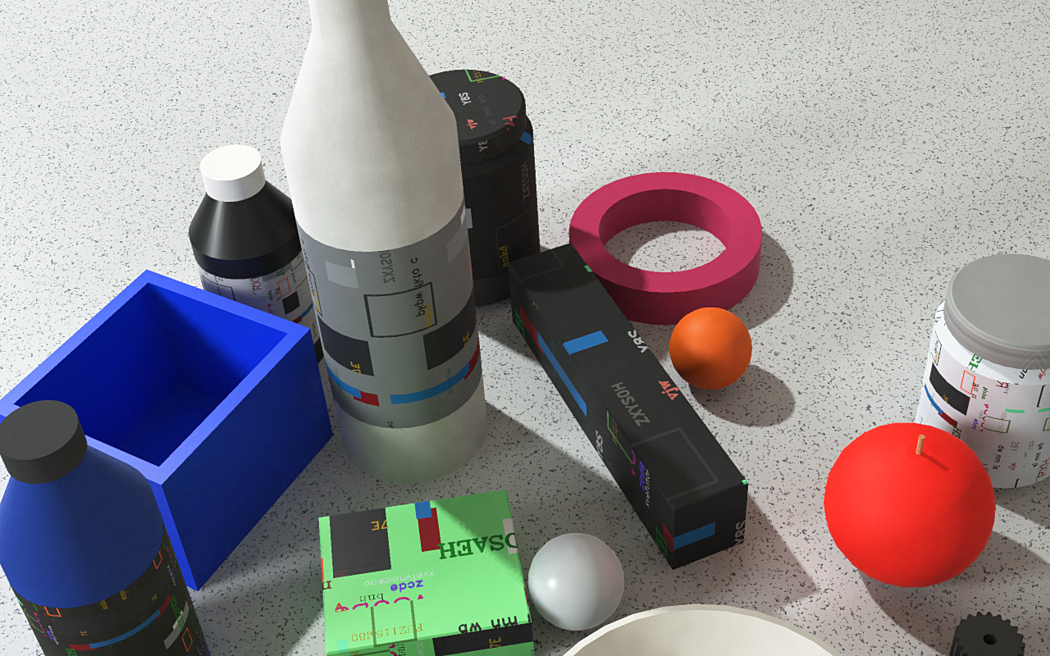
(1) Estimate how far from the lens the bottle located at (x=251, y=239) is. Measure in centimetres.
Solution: approximately 69.9 centimeters
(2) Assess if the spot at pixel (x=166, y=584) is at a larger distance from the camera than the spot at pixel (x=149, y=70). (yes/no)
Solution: no
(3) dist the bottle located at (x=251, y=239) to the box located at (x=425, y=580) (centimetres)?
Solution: approximately 19.7 centimeters
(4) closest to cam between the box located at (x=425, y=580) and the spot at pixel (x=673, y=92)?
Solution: the box located at (x=425, y=580)
